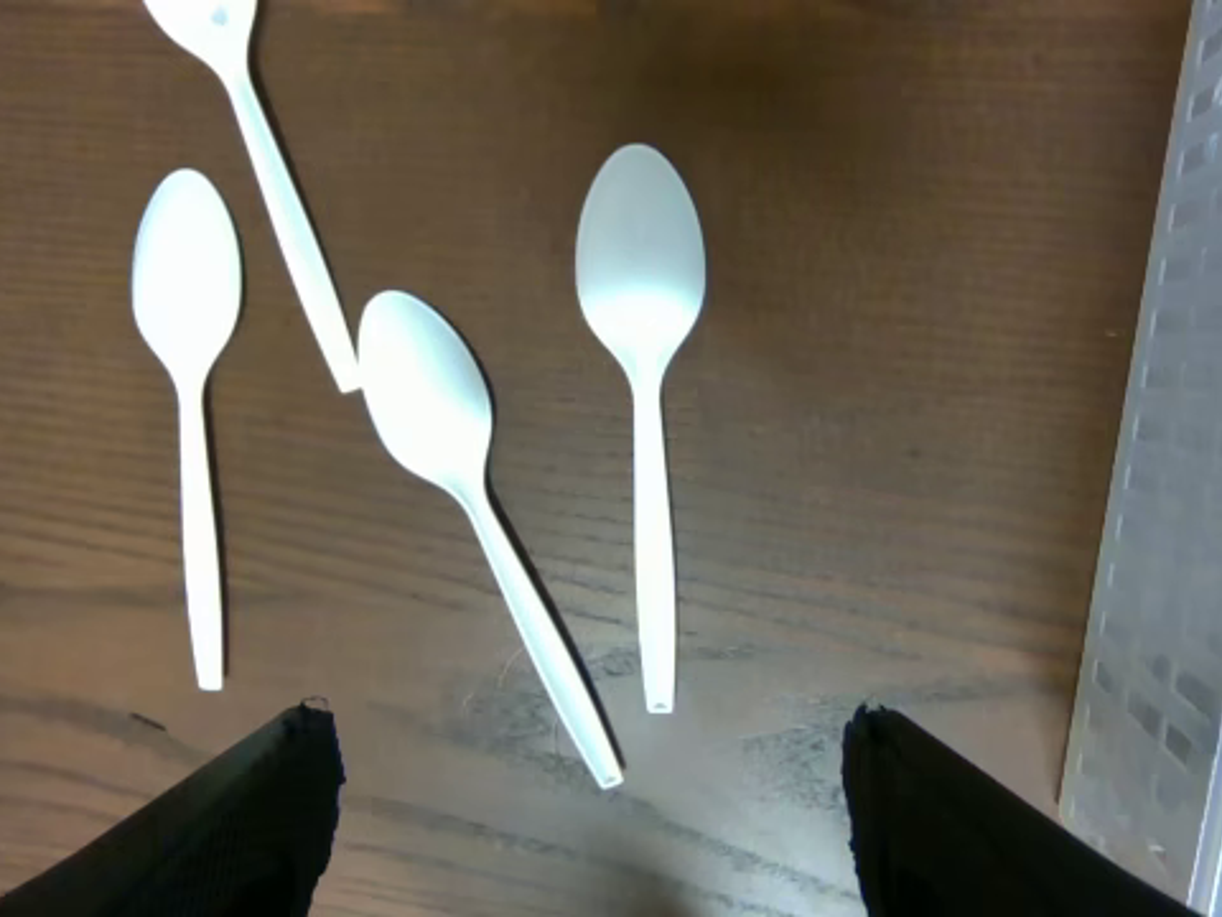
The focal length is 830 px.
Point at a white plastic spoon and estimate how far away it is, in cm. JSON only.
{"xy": [187, 255], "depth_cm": 26.0}
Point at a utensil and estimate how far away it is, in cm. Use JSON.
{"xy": [640, 245], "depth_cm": 24.0}
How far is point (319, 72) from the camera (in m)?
0.249
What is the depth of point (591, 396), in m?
0.249
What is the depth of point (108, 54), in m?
0.258
